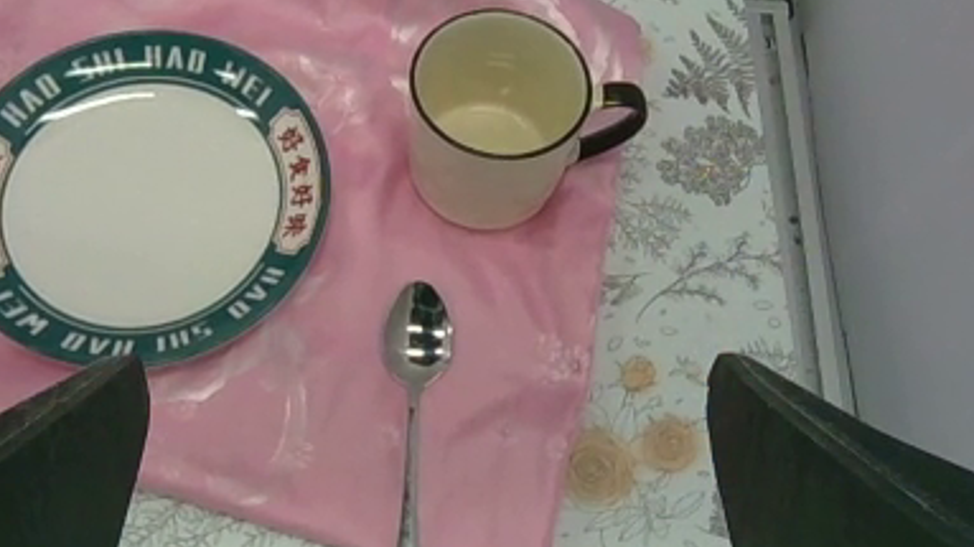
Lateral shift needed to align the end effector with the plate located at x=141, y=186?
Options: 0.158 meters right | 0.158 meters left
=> 0.158 meters left
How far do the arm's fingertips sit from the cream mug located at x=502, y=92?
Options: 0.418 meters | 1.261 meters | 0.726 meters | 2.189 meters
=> 0.418 meters
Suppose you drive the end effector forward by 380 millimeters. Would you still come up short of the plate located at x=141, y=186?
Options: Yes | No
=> No
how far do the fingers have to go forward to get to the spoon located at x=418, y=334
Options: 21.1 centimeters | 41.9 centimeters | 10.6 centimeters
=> 21.1 centimeters
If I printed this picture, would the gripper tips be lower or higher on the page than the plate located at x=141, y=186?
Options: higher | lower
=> lower
